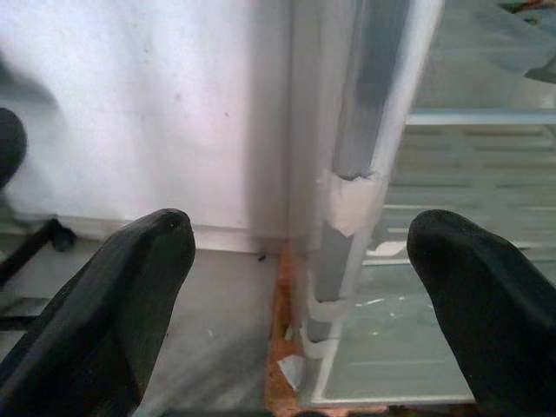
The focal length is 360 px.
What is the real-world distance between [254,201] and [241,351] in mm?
339

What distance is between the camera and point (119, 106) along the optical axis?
2.168ft

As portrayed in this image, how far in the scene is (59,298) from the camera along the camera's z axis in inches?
2.43

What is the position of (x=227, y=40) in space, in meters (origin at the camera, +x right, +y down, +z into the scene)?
(-0.083, -0.265, 0.555)

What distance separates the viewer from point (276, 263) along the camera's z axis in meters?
0.942

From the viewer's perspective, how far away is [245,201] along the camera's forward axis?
0.823 m

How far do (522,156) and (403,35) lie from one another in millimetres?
409

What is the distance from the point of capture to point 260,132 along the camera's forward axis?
2.225 feet

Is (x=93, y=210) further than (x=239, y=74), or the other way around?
(x=93, y=210)

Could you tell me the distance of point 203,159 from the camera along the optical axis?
742 millimetres

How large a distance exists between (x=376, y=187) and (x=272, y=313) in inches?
28.90

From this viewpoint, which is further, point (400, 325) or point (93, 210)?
point (93, 210)

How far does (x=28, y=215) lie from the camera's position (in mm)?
941

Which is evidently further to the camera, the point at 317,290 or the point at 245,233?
the point at 245,233

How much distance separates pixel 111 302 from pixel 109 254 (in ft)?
0.044

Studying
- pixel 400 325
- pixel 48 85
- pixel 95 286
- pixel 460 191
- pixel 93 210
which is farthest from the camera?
pixel 93 210

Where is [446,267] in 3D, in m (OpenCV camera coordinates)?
(0.040, 0.014, 0.085)

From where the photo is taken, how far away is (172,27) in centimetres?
54.7

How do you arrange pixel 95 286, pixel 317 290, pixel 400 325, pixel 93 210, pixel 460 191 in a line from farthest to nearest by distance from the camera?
pixel 93 210, pixel 400 325, pixel 460 191, pixel 317 290, pixel 95 286

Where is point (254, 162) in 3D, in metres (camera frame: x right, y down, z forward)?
(-0.053, -0.095, 0.736)

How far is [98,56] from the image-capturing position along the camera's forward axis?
0.592 m

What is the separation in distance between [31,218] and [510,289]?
1136mm

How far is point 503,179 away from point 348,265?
11.63 inches
